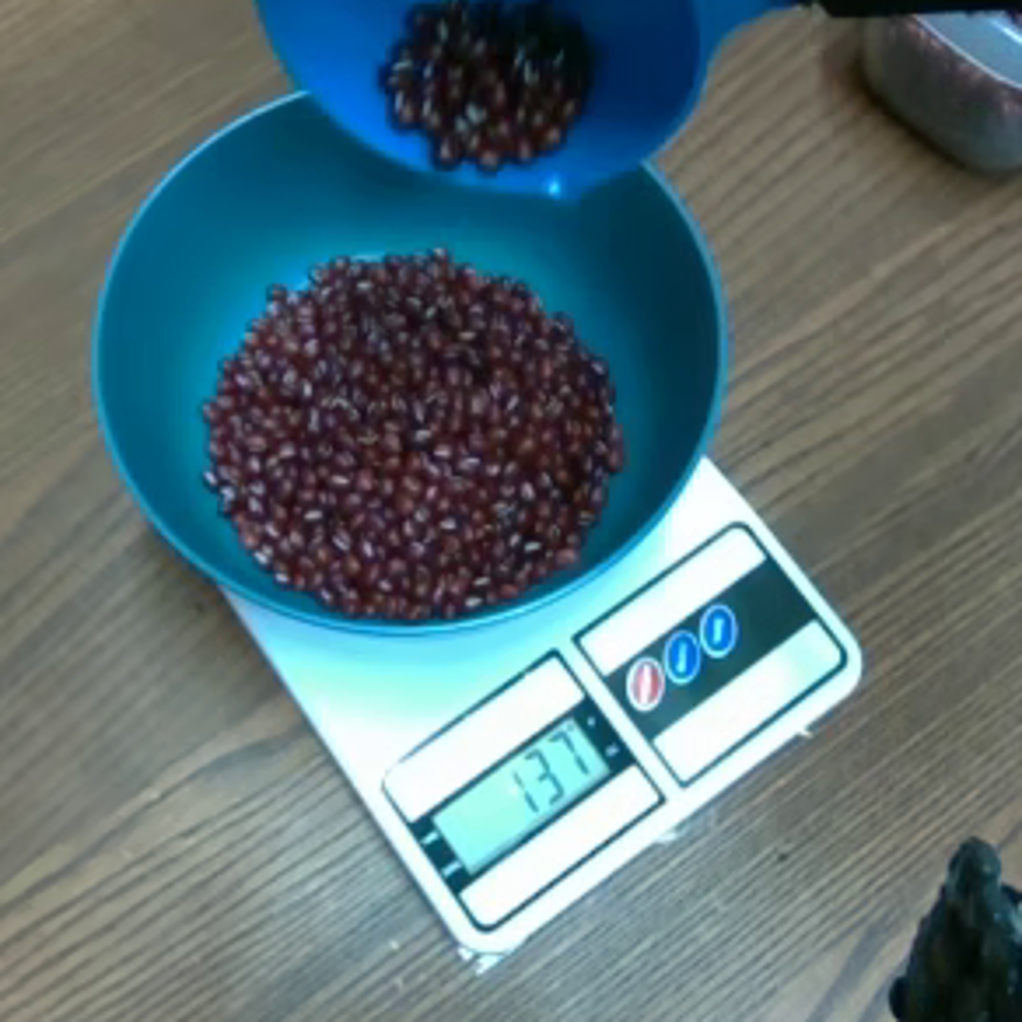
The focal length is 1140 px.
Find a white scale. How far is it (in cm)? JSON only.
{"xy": [544, 733], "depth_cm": 34.4}
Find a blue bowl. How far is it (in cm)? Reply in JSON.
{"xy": [281, 201], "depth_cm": 35.1}
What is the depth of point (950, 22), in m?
0.369
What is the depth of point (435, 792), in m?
0.339
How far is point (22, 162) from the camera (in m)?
0.455
